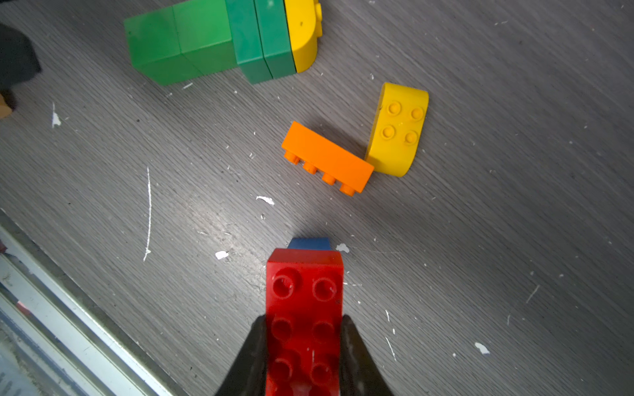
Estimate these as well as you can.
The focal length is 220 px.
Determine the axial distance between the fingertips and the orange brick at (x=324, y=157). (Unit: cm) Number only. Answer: 8.4
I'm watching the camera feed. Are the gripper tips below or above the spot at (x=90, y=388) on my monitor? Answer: above
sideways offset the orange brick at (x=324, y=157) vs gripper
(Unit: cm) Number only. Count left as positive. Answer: -1.1
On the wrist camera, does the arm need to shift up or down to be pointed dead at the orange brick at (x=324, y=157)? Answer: up
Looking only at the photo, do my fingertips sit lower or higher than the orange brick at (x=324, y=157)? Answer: lower
